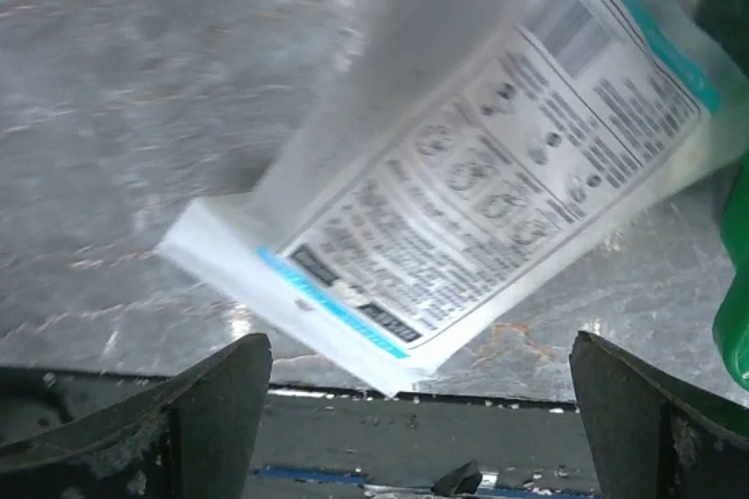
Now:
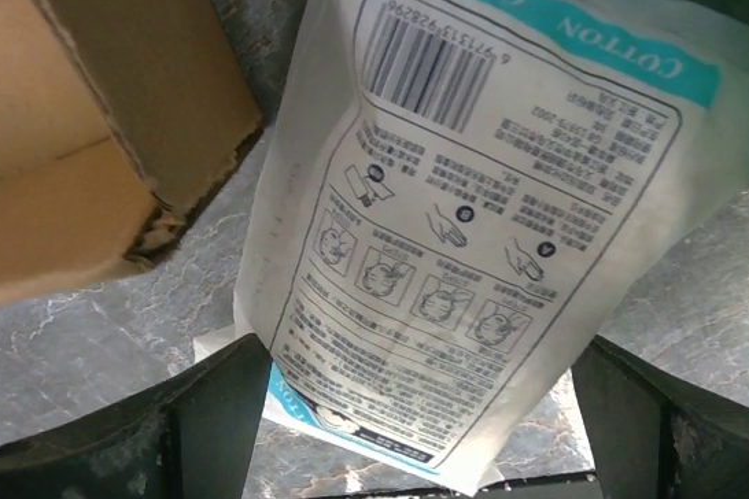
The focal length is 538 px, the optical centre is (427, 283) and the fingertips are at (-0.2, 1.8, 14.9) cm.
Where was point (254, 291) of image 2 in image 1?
[314, 164]
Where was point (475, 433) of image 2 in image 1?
[468, 320]
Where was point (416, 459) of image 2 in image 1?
[400, 339]
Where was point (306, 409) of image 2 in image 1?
[312, 282]
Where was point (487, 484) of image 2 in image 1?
[401, 392]
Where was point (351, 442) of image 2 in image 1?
[340, 318]
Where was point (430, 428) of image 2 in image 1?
[434, 309]
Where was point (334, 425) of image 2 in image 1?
[342, 298]
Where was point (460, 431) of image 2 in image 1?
[458, 315]
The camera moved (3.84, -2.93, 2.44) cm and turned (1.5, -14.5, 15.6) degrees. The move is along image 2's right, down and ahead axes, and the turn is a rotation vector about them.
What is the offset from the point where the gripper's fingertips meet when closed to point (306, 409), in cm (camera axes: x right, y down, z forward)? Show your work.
Match in image 1: (312, 282)
Lens distortion: small
With the camera's turn undone = (312, 282) rotated by (-1.5, 14.5, -15.6) degrees = (454, 308)
Parallax in x = 454 - 306 = 148 px
Pixels from centre = 454 - 427 = 27 px
Depth = (focal length × move right - pixels from centre × move ahead) / parallax = (538 × 3.84 - 27 × 2.44) / 148 = (2065.92 - 65.88) / 148 = 2000.04 / 148 = 13.5 cm
Right of the camera = (x - centre x) × depth / focal length = (306 - 427) × 13.5 / 538 = -3.0 cm
Down from the camera = (y - centre y) × depth / focal length = (409 - 283) × 13.5 / 538 = 3.2 cm
From the fingertips = (right, down, depth) - fingertips = (-3.0, 3.2, 13.5) - (-0.2, 1.8, 14.9) = (-2.8, 1.4, -1.4) cm
Is that point where the fingertips would close? maybe
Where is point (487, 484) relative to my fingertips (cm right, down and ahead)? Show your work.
Match in image 1: (401, 392)
Lens distortion: small
With the camera's turn undone = (401, 392) rotated by (-1.5, 14.5, -15.6) degrees = (571, 394)
Parallax in y = 394 - 484 = -90 px
Pixels from centre = 394 - 283 = 111 px
Depth = (focal length × move down - pixels from centre × move ahead) / parallax = (538 × (-2.93) - 111 × 2.44) / (-90) = (-1576.34 - 270.84) / (-90) = -1847.18 / (-90) = 20.5 cm
Right of the camera = (x - centre x) × depth / focal length = (487 - 427) × 20.5 / 538 = 2.3 cm
Down from the camera = (y - centre y) × depth / focal length = (484 - 283) × 20.5 / 538 = 7.7 cm
From the fingertips = (right, down, depth) - fingertips = (2.3, 7.7, 20.5) - (-0.2, 1.8, 14.9) = (2.5, 5.9, 5.6) cm
Is that point where the fingertips would close? no
